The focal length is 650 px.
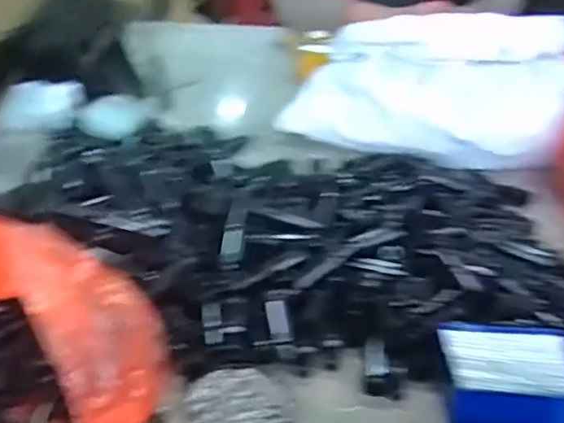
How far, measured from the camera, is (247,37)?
4.427ft

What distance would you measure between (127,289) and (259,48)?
35.65 inches

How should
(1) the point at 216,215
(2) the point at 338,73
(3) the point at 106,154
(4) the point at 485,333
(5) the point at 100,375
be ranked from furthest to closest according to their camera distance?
1. (2) the point at 338,73
2. (3) the point at 106,154
3. (1) the point at 216,215
4. (4) the point at 485,333
5. (5) the point at 100,375

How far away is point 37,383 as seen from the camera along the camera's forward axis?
0.510 metres

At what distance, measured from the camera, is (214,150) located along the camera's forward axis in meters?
0.853

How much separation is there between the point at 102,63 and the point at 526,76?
0.644 meters

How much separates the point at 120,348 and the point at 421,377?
9.70 inches

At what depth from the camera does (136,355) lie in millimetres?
504

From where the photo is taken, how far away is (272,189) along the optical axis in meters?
0.691

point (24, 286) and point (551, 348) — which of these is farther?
point (551, 348)

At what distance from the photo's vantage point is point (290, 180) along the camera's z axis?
0.722 meters

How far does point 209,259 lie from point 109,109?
0.374m

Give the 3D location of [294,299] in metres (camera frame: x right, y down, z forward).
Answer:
(0.010, 0.076, 0.568)

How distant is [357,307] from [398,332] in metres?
0.041

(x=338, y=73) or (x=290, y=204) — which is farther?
(x=338, y=73)

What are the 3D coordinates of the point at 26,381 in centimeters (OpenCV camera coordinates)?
(-19.7, 13.1, 50.6)

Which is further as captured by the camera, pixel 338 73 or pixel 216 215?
pixel 338 73

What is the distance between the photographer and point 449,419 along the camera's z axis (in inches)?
21.16

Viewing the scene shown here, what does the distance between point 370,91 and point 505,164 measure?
0.201 m

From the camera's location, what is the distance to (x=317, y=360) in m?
0.570

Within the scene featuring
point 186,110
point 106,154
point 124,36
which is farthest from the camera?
point 124,36

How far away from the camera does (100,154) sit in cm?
70.5

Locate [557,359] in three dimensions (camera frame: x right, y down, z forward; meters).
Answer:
(0.226, 0.121, 0.551)
